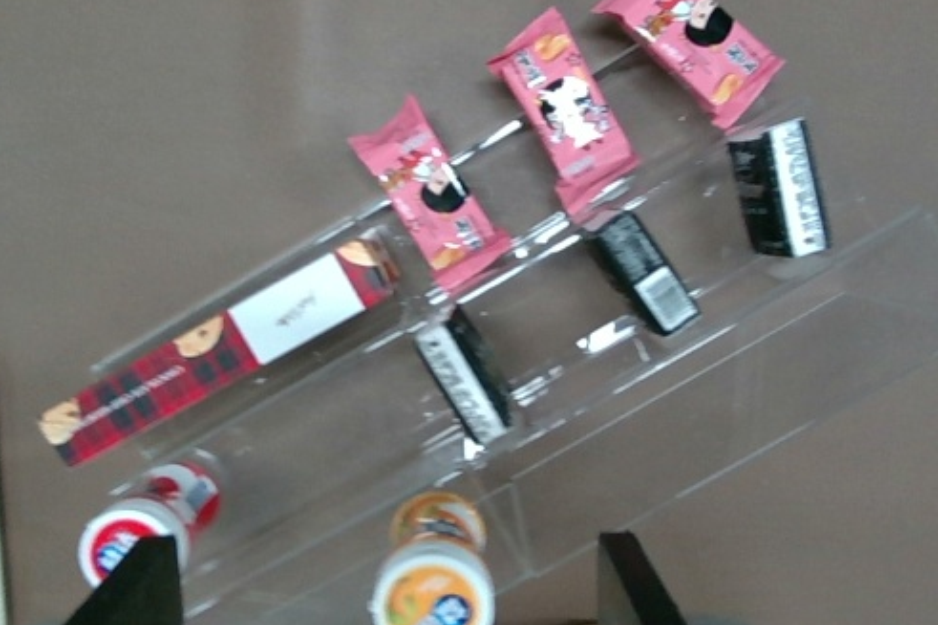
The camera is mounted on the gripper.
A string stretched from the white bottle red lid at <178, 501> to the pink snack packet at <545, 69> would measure 35.1 cm.
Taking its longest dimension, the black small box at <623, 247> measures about 7.3 cm.
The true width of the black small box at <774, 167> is 4.5 cm.
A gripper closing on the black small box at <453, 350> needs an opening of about 3.5 cm.
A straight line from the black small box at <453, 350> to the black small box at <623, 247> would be 11.1 cm long.
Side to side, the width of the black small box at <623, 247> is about 3.0 cm.
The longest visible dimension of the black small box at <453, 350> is 7.2 cm.
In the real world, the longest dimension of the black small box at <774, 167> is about 7.3 cm.
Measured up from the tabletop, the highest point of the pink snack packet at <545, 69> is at 6.8 cm.
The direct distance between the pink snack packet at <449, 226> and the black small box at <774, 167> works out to 19.8 cm.
